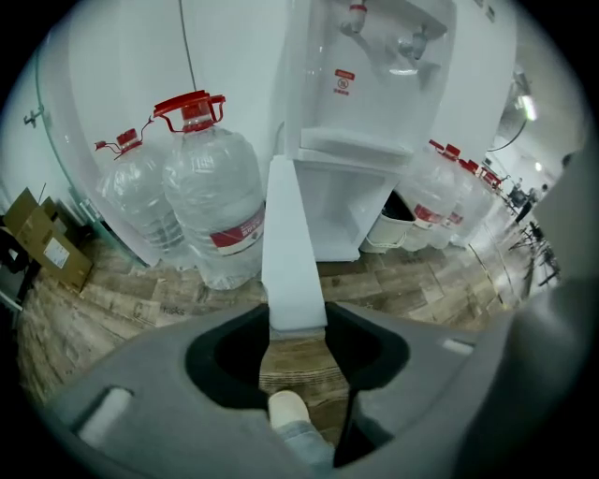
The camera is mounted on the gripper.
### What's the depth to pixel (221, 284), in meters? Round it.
0.45 meters

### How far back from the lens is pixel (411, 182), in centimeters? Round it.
48 centimeters

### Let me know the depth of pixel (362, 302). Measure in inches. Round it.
18 inches

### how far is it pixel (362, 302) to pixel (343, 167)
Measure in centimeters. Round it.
45 centimeters

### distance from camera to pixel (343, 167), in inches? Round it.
11 inches

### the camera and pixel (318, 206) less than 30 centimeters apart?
no

